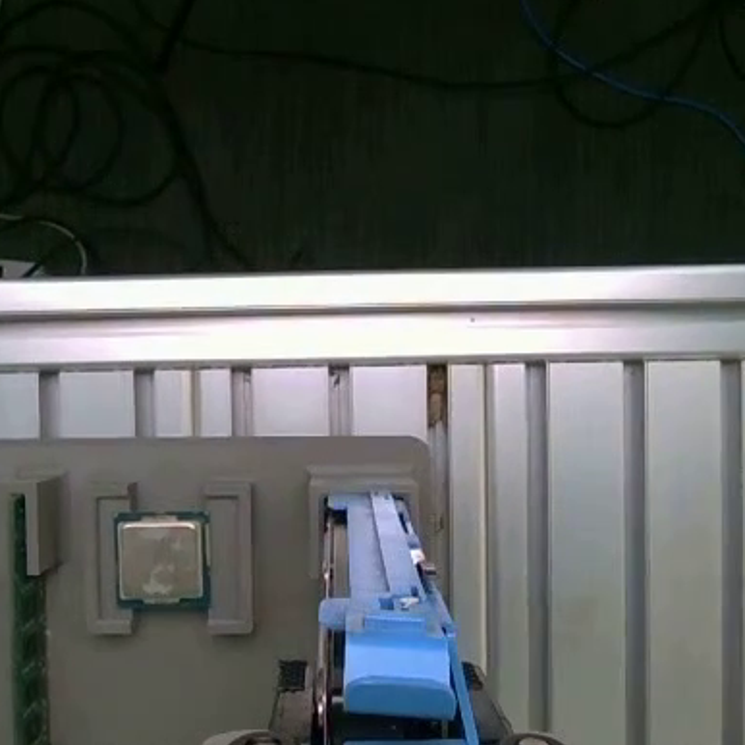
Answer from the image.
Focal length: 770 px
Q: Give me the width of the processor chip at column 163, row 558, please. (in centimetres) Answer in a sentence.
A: Width-wise, the processor chip at column 163, row 558 comes in at 3.5 cm.
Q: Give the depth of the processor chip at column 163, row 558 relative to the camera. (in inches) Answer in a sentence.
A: The camera sees the processor chip at column 163, row 558 at a depth of 11.6 in.
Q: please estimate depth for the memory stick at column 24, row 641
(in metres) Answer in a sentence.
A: From where the picture was taken, the memory stick at column 24, row 641 is about 0.287 m away.
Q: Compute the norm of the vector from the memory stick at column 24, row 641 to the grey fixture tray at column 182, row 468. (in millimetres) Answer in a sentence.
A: Taking depth into account, the memory stick at column 24, row 641 and the grey fixture tray at column 182, row 468 are 88 mm apart.
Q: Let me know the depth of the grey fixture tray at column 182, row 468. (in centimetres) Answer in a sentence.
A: The grey fixture tray at column 182, row 468 lies at roughly 30.4 cm from the camera.
